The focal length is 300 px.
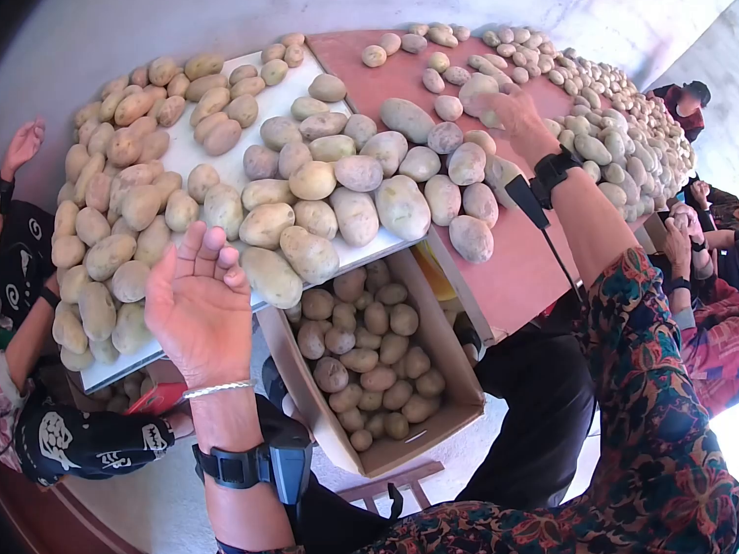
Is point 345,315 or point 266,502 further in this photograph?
point 345,315

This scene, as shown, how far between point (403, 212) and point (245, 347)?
24.8cm

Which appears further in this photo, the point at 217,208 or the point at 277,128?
the point at 277,128

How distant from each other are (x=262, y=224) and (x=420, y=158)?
239 mm

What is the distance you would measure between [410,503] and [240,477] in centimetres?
60.5

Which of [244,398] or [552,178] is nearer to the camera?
[244,398]

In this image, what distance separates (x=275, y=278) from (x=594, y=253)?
0.34 meters

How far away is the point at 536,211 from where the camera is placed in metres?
0.31

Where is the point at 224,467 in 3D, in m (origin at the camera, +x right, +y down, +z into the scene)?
(-0.122, 0.150, 0.185)

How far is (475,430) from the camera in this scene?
0.73 metres

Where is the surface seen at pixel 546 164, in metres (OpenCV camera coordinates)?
(0.189, -0.126, 0.270)

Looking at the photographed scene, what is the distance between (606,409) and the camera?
0.580ft

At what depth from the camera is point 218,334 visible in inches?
8.25

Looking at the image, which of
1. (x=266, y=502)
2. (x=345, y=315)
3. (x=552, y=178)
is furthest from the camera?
(x=345, y=315)

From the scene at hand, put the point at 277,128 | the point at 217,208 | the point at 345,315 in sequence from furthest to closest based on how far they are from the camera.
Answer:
the point at 345,315 → the point at 277,128 → the point at 217,208

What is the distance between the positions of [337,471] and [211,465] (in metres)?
0.56

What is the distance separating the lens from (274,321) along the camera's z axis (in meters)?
0.53

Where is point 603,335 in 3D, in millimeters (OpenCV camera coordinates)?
(212, 52, 208)

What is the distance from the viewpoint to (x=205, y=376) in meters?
0.19

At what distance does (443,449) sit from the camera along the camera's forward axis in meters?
0.70

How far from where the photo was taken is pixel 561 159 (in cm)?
25.3

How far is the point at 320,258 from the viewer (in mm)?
340

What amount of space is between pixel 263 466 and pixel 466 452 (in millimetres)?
699
